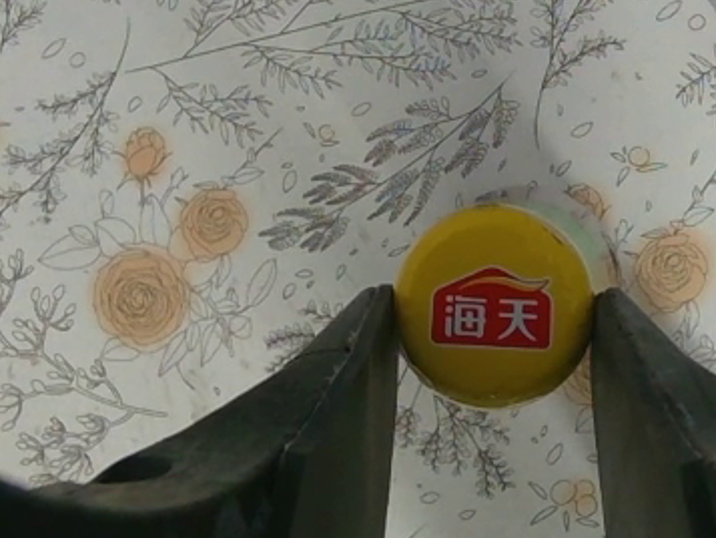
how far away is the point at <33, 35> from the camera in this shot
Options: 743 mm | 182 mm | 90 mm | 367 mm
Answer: 367 mm
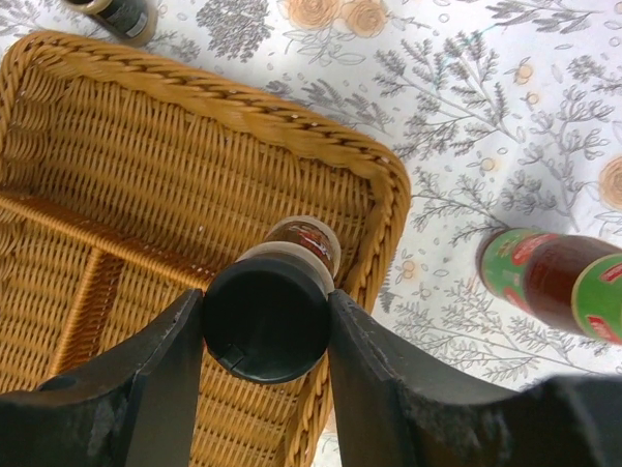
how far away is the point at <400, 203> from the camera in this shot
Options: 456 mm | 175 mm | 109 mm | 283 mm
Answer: 283 mm
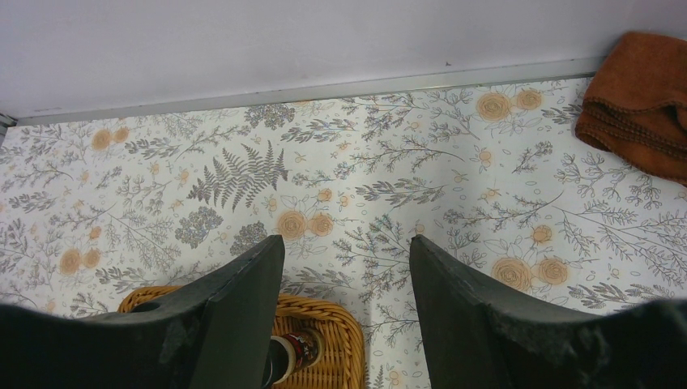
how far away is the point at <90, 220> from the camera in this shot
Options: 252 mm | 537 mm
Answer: 537 mm
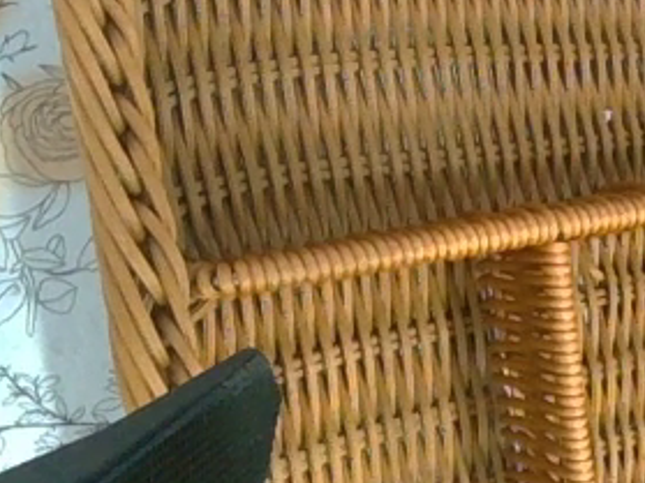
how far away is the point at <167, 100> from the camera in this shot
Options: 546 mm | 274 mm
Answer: 274 mm
